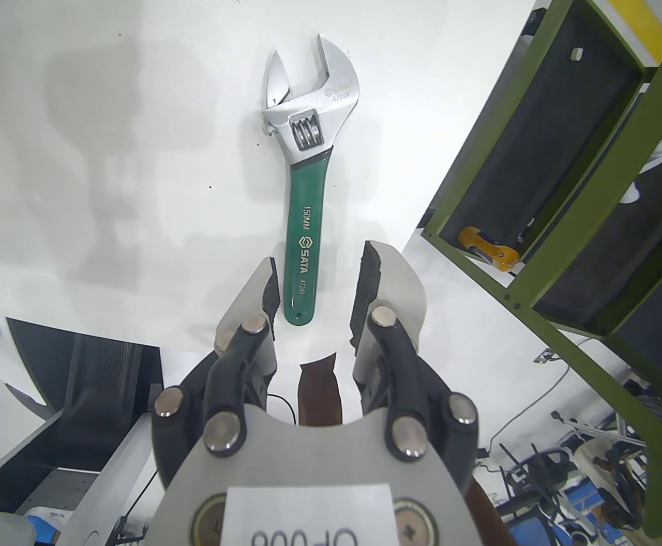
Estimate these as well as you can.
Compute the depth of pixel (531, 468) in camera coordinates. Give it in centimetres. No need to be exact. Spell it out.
two hundred six centimetres
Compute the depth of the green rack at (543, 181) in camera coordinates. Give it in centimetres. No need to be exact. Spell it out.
sixty-nine centimetres
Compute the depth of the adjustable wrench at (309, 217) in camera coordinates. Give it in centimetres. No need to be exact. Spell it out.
fourteen centimetres
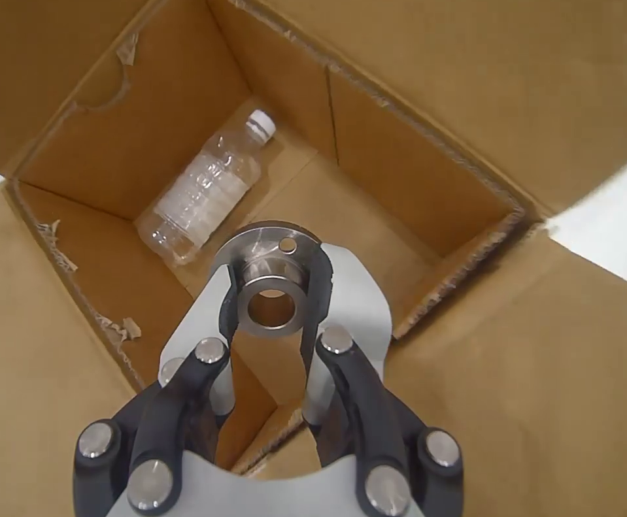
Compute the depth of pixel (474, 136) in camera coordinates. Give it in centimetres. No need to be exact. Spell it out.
seventeen centimetres
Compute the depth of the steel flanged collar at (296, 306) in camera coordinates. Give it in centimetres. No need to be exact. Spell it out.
twelve centimetres
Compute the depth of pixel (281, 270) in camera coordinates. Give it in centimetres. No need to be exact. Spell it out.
twelve centimetres
